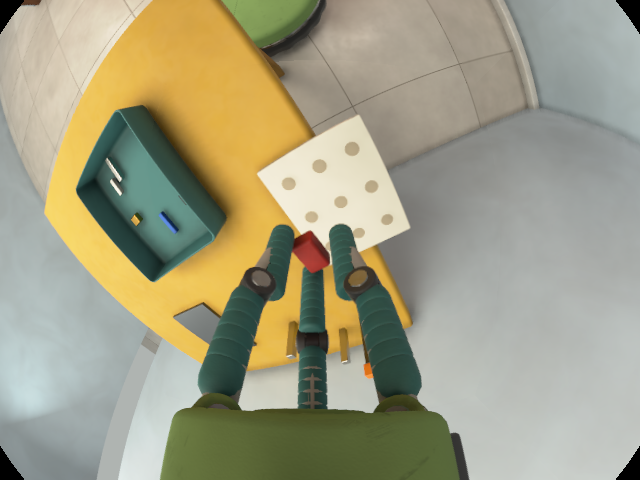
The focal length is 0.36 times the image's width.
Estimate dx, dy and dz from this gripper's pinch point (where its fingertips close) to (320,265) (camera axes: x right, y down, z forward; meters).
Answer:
(0.005, 0.004, 0.003)

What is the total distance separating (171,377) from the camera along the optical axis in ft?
2.28

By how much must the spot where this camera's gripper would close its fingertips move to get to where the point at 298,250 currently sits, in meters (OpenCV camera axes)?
(-0.007, -0.005, -0.003)

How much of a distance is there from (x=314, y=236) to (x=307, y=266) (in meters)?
0.02

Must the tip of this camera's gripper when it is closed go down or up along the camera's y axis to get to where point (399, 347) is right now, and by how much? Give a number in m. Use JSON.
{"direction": "down", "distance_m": 0.021}

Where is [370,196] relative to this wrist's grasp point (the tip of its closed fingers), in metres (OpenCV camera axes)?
(0.064, -0.062, 0.132)

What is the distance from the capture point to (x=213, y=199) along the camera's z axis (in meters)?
0.27

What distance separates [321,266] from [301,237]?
0.02 m

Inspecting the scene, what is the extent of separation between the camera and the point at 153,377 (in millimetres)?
754

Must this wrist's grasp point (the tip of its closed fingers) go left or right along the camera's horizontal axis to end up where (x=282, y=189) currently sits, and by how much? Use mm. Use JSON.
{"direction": "left", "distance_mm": 38}

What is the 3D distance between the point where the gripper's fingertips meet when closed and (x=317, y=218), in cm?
15.2

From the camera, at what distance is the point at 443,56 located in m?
0.71

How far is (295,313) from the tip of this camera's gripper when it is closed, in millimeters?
297

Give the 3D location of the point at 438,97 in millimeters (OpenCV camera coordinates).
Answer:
(555, -667, 830)

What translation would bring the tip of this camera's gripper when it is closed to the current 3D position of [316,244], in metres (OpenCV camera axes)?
(0.003, -0.008, -0.002)

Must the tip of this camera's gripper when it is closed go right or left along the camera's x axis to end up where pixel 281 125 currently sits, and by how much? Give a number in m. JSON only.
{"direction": "left", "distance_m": 0.037}

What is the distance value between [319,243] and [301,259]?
14mm

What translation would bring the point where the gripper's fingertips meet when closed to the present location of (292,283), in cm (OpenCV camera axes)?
(-3.9, 5.8, 22.4)

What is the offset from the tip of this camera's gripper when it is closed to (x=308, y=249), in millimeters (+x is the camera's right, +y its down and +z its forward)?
(-2, -5, -3)

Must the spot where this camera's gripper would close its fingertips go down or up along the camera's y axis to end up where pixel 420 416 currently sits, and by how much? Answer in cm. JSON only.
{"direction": "down", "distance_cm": 2.5}
